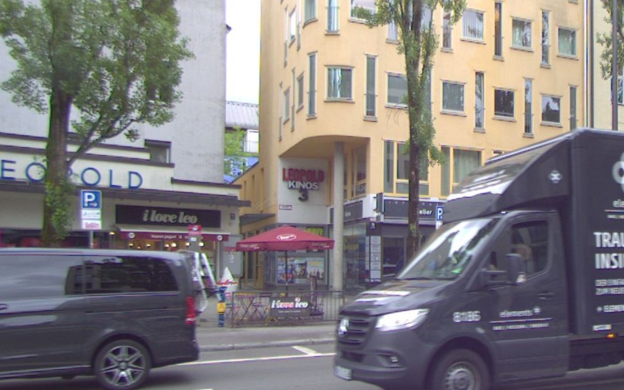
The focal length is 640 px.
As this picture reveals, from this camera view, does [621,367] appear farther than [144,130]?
No

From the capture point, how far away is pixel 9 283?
9.00 m

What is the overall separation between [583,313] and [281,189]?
78.7 feet

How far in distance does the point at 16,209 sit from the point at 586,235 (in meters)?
21.7

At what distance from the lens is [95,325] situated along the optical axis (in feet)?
29.8

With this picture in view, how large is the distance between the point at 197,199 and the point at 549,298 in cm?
2179

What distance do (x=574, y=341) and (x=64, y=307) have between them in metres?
6.49

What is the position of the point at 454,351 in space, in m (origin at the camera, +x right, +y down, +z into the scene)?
(1.52, 1.60, 6.65)

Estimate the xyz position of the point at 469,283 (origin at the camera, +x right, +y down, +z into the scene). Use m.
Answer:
(1.74, 0.92, 6.88)

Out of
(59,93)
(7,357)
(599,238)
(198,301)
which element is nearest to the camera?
(599,238)

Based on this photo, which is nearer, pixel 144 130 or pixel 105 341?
pixel 105 341

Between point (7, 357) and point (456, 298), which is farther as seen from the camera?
point (7, 357)

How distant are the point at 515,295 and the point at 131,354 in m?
5.26

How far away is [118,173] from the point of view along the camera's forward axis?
1037 inches

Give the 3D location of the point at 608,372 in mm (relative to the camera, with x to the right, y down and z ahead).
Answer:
(4223, 2428, 8517)

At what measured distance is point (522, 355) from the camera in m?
6.91

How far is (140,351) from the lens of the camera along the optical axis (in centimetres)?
935

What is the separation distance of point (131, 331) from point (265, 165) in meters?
23.8

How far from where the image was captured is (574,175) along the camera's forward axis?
7327 millimetres

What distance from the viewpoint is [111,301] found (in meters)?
9.15

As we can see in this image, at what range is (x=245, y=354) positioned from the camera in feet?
40.0

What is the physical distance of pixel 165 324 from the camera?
9319mm

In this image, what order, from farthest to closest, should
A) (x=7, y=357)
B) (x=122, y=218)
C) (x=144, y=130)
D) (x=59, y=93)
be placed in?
(x=144, y=130)
(x=122, y=218)
(x=59, y=93)
(x=7, y=357)
